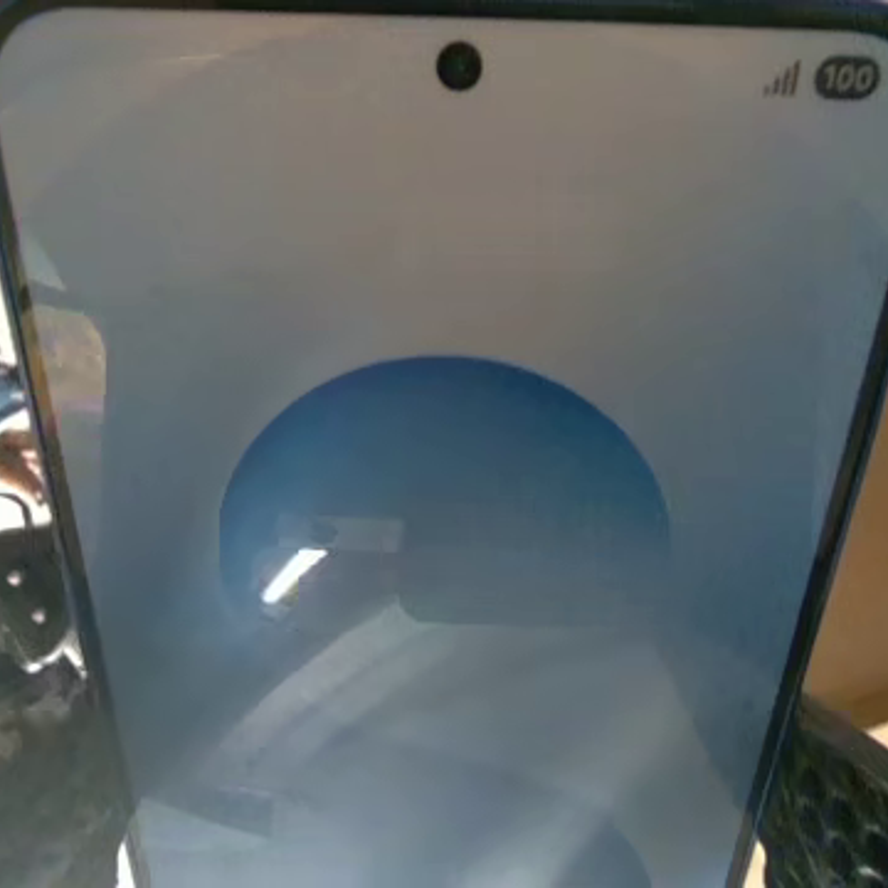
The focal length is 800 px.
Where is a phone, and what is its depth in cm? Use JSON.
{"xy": [460, 260], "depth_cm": 6.3}
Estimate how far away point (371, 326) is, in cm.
6.5
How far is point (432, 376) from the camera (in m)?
0.067
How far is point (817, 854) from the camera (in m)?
0.083
